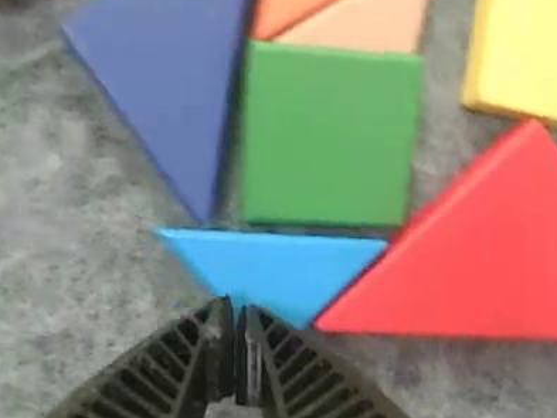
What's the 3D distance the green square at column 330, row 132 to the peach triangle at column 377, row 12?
About 0.030 metres, straight-line.
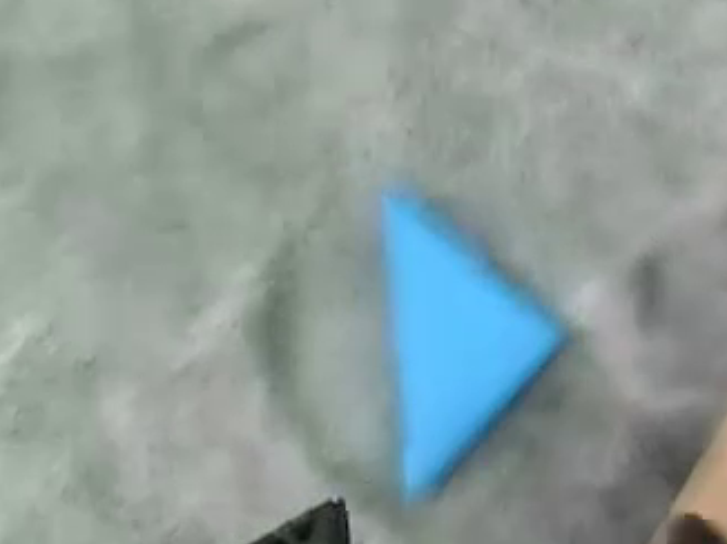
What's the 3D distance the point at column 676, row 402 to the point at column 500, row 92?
About 0.055 metres, straight-line.
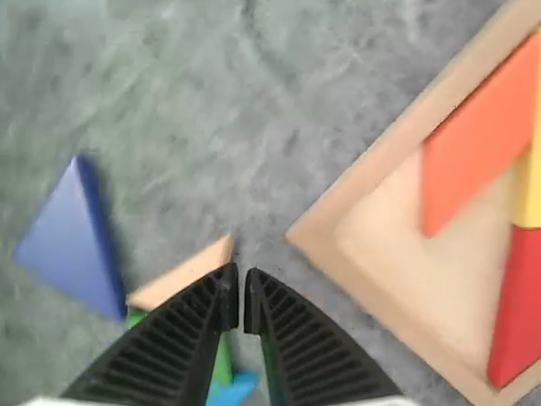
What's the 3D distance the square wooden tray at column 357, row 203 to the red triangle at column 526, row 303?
About 0.078 metres, straight-line.
